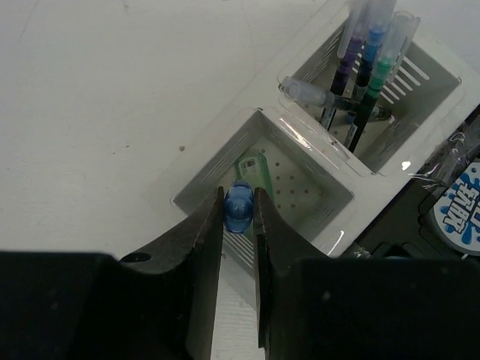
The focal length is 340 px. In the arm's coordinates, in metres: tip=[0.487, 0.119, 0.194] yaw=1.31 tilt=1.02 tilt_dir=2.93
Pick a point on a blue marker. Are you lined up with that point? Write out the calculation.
Blue marker: at (240, 208)
Where the gripper would land if lowered straight down: (239, 197)
Error right in the image ~ 0.001 m
Error up in the image ~ -0.005 m
Image right, in the arm's axes = (cos(yaw), sin(yaw)) = (cos(1.31), sin(1.31)) = (0.258, 0.966)
Image up, in the arm's axes = (-sin(yaw), cos(yaw)) = (-0.966, 0.258)
Move = error right * image right + error up * image up = 0.001 * (0.258, 0.966) + (-0.005) * (-0.966, 0.258) = (0.005, 0.000) m
Target = tip + move = (0.487, 0.119) + (0.005, 0.000) = (0.492, 0.119) m
Length of the move = sqrt(0.005**2 + 0.000**2) = 0.005 m
Lined up (within 0.02 m)? 0.005 < 0.02, so yes
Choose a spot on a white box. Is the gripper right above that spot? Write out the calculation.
White box: at (192, 184)
Where the gripper would land if lowered straight down: (239, 197)
Error right in the image ~ -0.034 m
Error up in the image ~ 0.008 m
Image right, in the arm's axes = (cos(yaw), sin(yaw)) = (cos(1.31), sin(1.31)) = (0.258, 0.966)
Image up, in the arm's axes = (-sin(yaw), cos(yaw)) = (-0.966, 0.258)
Move = error right * image right + error up * image up = -0.034 * (0.258, 0.966) + 0.008 * (-0.966, 0.258) = (-0.017, -0.031) m
Target = tip + move = (0.487, 0.119) + (-0.017, -0.031) = (0.470, 0.088) m
Length of the move = sqrt((-0.017)**2 + (-0.031)**2) = 0.035 m
Lined up (within 0.02 m)? 0.035 >= 0.02, so no
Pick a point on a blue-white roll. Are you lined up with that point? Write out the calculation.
Blue-white roll: at (479, 206)
Where the gripper would land if lowered straight down: (239, 197)
Error right in the image ~ 0.149 m
Error up in the image ~ -0.003 m
Image right, in the arm's axes = (cos(yaw), sin(yaw)) = (cos(1.31), sin(1.31)) = (0.258, 0.966)
Image up, in the arm's axes = (-sin(yaw), cos(yaw)) = (-0.966, 0.258)
Move = error right * image right + error up * image up = 0.149 * (0.258, 0.966) + (-0.003) * (-0.966, 0.258) = (0.041, 0.143) m
Target = tip + move = (0.487, 0.119) + (0.041, 0.143) = (0.528, 0.262) m
Length of the move = sqrt(0.041**2 + 0.143**2) = 0.149 m
Lined up (within 0.02 m)? 0.149 >= 0.02, so no
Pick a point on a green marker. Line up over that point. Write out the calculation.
Green marker: at (379, 76)
Where the gripper would land if lowered straight down: (239, 197)
Error right in the image ~ 0.081 m
Error up in the image ~ 0.079 m
Image right, in the arm's axes = (cos(yaw), sin(yaw)) = (cos(1.31), sin(1.31)) = (0.258, 0.966)
Image up, in the arm's axes = (-sin(yaw), cos(yaw)) = (-0.966, 0.258)
Move = error right * image right + error up * image up = 0.081 * (0.258, 0.966) + 0.079 * (-0.966, 0.258) = (-0.055, 0.099) m
Target = tip + move = (0.487, 0.119) + (-0.055, 0.099) = (0.432, 0.218) m
Length of the move = sqrt((-0.055)**2 + 0.099**2) = 0.113 m
Lined up before the move (within 0.02 m)? 0.113 >= 0.02, so no
